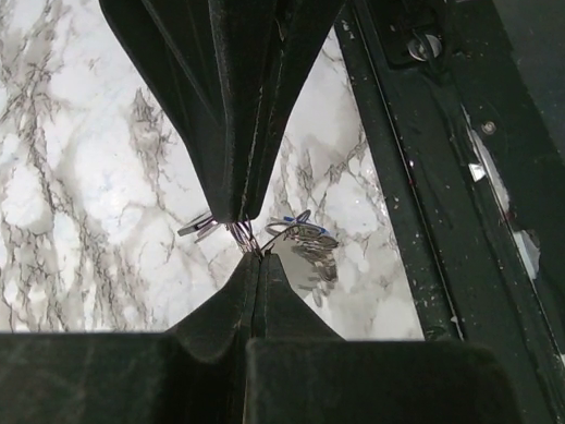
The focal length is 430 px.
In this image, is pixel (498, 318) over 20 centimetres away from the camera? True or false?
True
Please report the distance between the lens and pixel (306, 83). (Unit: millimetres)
About 412 millimetres.
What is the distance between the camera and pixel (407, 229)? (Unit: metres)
Looks like 0.373 metres.
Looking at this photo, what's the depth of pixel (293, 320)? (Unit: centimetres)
8.8 centimetres, roughly.
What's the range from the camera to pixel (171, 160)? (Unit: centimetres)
It's 40.3 centimetres away.
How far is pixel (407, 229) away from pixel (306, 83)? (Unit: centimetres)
My estimate is 16.9 centimetres.
